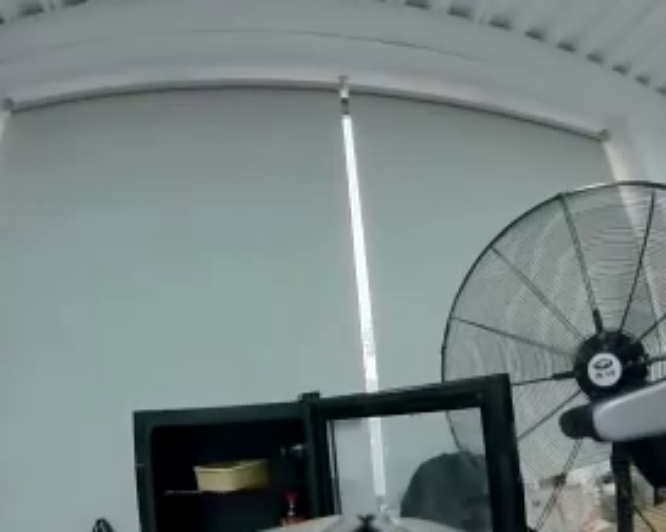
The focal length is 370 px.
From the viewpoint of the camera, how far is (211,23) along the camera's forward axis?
62.32 inches

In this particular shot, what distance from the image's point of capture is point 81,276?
51.17 inches

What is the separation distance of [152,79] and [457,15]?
1.537m

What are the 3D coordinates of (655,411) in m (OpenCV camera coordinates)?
(0.192, 0.078, 0.162)

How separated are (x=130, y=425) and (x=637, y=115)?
328.3 centimetres

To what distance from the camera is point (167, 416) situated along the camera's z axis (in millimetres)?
651

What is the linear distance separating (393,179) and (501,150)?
693mm

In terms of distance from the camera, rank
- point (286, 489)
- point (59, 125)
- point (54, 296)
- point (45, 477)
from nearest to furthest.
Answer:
point (286, 489) < point (45, 477) < point (54, 296) < point (59, 125)

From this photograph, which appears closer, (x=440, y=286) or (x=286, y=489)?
(x=286, y=489)

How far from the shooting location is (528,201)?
5.840 ft

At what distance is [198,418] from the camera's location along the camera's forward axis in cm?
65.6

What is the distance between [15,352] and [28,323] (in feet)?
0.399

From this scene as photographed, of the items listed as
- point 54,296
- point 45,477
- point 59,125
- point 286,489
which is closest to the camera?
point 286,489

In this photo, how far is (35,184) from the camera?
141.6cm

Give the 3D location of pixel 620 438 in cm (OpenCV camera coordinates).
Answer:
(17.5, 9.7, 16.9)

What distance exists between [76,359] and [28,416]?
0.290 m

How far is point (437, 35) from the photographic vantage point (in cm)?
176.5

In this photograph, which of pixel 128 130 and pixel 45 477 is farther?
pixel 128 130

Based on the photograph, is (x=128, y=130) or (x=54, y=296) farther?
(x=128, y=130)

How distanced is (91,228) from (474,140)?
183.4 cm

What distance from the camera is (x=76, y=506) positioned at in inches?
38.68

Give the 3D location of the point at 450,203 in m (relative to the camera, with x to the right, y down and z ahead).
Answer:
(0.536, -0.299, 1.679)

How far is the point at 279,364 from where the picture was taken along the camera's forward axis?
1.292 metres
